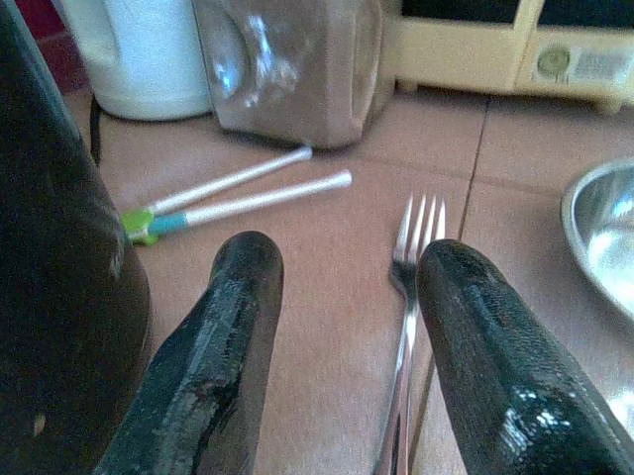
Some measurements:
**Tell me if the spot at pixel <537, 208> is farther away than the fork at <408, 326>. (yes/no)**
yes

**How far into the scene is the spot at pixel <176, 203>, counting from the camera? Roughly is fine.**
Close to 23 centimeters.

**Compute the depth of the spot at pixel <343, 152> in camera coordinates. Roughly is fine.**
That's 28 centimeters.

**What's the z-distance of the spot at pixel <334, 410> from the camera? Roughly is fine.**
It's about 14 centimeters away.

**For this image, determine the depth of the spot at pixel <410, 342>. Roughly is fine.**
Looks like 16 centimeters.

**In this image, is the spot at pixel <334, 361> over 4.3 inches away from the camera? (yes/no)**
yes

